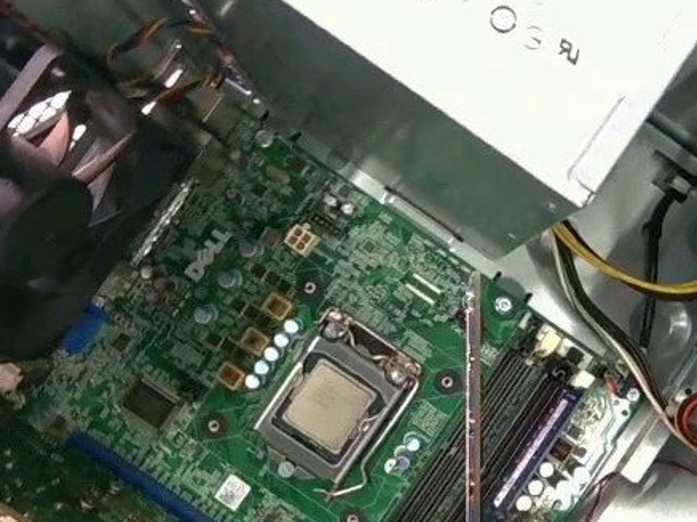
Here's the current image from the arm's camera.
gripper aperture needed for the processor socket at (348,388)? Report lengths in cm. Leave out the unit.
5.0

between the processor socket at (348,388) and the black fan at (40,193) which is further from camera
processor socket

